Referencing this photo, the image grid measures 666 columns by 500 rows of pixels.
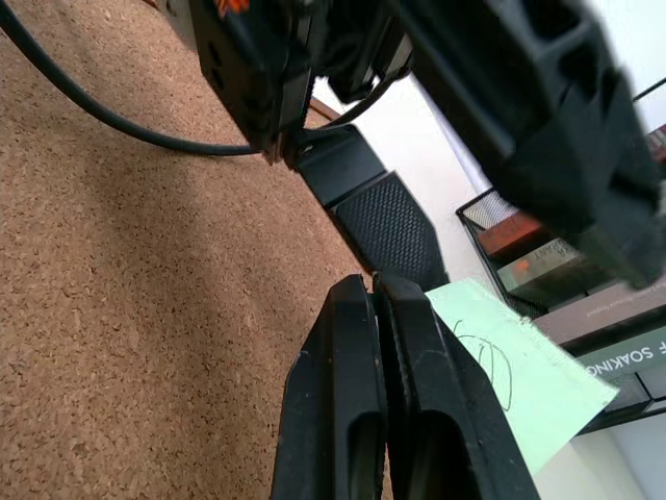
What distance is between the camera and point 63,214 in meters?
0.139

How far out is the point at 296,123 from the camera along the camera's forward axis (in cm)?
11.7

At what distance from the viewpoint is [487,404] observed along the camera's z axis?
61 mm

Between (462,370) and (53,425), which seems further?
(53,425)

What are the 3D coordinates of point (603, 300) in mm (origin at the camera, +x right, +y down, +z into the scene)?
(318, 58, 472)

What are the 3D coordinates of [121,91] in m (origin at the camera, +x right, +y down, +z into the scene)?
(-0.099, -0.076, 0.192)

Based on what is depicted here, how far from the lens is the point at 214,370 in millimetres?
150

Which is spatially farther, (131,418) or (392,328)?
(131,418)

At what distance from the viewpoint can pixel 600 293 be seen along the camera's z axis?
475mm

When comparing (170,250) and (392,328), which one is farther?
(170,250)

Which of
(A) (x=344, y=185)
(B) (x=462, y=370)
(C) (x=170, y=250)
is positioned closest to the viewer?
(B) (x=462, y=370)

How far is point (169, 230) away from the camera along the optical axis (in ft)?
0.552

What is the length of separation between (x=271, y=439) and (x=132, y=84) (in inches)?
6.96

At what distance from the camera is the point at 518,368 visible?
0.384 ft

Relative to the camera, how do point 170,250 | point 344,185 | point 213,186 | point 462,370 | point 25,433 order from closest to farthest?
point 462,370, point 25,433, point 344,185, point 170,250, point 213,186

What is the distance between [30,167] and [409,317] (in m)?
0.141

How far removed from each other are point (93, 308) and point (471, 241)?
0.502m

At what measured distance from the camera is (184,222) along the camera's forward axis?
17.7 cm

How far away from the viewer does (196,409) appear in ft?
0.448

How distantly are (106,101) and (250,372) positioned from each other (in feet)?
0.444

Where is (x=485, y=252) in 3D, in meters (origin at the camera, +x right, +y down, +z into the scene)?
(0.210, 0.003, 0.549)

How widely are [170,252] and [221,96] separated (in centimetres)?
7.2

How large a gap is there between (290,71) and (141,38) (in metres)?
0.179
